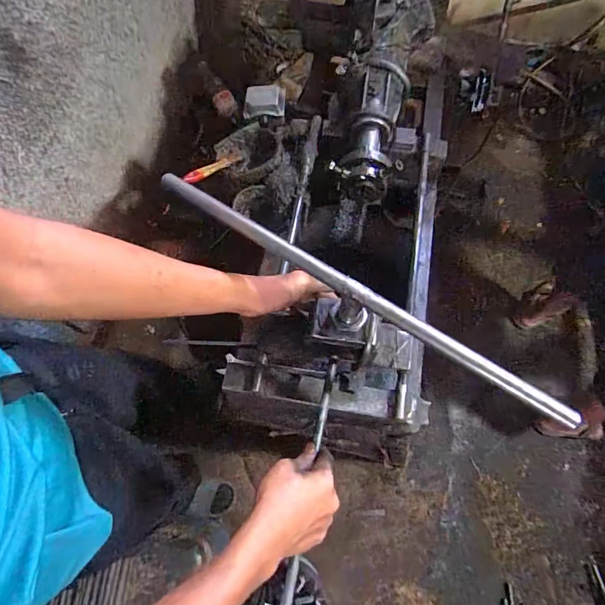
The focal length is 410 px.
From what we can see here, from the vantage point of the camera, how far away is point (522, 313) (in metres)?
1.413

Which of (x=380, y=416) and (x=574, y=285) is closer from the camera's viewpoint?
(x=380, y=416)

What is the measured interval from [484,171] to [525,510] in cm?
122.5

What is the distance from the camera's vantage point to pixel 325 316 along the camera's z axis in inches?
19.44

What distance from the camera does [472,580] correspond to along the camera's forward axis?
1.127 meters

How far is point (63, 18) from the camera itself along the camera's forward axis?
0.981 m

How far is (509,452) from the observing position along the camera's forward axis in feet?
4.124

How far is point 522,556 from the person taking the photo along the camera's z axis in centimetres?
114.2

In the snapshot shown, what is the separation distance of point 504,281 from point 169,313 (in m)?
1.357

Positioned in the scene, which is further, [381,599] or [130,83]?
[130,83]

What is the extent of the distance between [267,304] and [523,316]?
122.1 cm

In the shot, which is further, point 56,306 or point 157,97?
point 157,97

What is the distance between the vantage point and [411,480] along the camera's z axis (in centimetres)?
118.5

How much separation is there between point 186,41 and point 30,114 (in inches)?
34.11

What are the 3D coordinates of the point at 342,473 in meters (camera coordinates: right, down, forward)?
(0.115, 0.496, 1.196)

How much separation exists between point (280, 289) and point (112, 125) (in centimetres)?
108.7

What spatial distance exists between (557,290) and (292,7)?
46.13 inches

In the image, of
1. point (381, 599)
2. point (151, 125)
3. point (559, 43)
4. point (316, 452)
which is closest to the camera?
point (316, 452)

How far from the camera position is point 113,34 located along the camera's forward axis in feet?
3.830

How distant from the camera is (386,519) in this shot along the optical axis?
1171 mm

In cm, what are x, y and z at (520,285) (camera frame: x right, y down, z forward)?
(76.6, -6.1, 144.8)

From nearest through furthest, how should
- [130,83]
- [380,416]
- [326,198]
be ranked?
[380,416], [326,198], [130,83]

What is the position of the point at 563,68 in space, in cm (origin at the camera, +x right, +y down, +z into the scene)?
(106.0, -94.9, 167.1)
